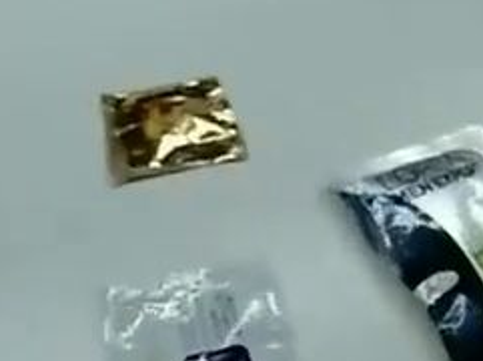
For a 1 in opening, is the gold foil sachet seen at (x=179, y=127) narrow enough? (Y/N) N.
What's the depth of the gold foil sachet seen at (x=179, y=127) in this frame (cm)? About 20.1 cm.
